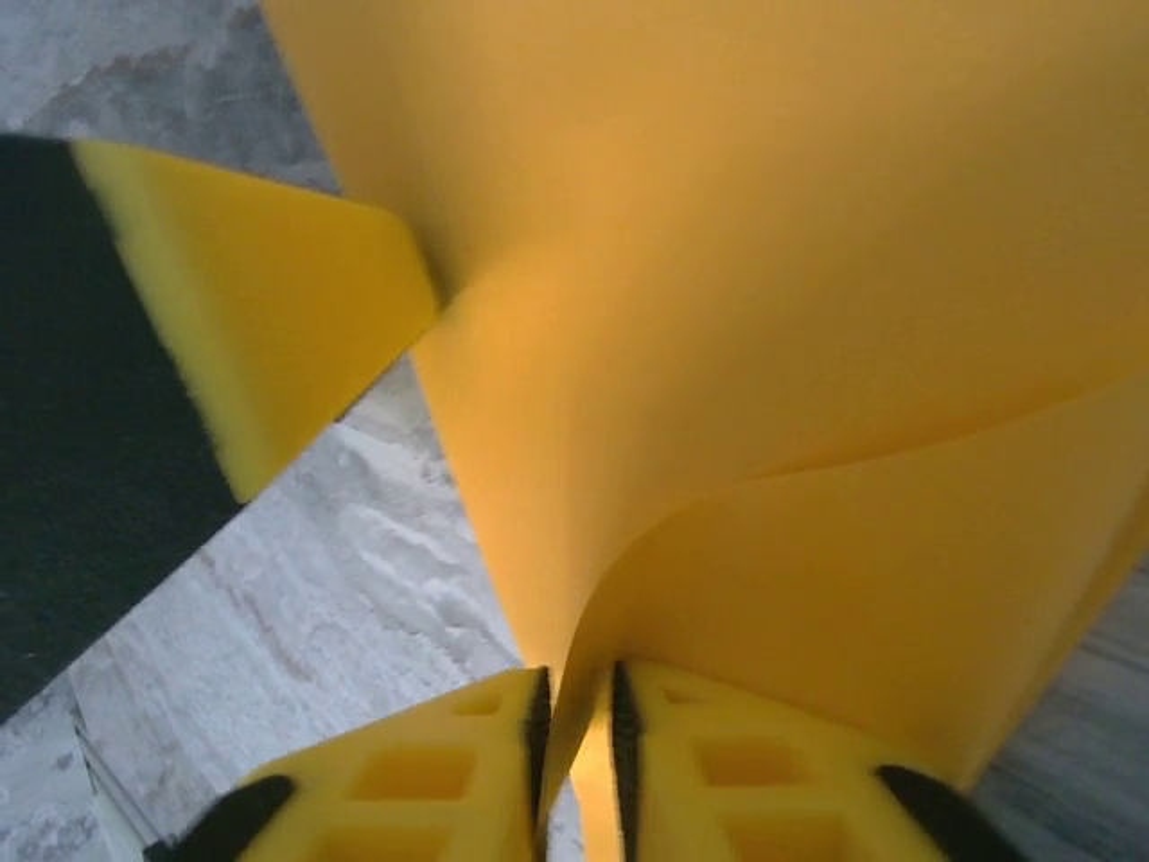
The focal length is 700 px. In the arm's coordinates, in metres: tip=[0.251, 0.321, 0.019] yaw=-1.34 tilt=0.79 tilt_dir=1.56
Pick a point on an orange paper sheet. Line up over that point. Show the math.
Orange paper sheet: at (783, 363)
Going straight down, the gripper lands at: (584, 697)
Gap right in the image ≈ 0.023 m
Gap up in the image ≈ 0.047 m
Image right, in the arm's axes = (cos(yaw), sin(yaw)) = (cos(-1.34), sin(-1.34)) = (0.229, -0.973)
Image up, in the arm's axes = (-sin(yaw), cos(yaw)) = (0.973, 0.229)
Move = gap right × image right + gap up × image up = 0.023 × (0.229, -0.973) + 0.047 × (0.973, 0.229) = (0.051, -0.012) m
Goal = tip + move = (0.251, 0.321) + (0.051, -0.012) = (0.302, 0.309) m
Length of the move = √(0.051² + (-0.012)²) = 0.052 m
Lined up before the move (within 0.02 m)? 0.052 ≥ 0.02, so no
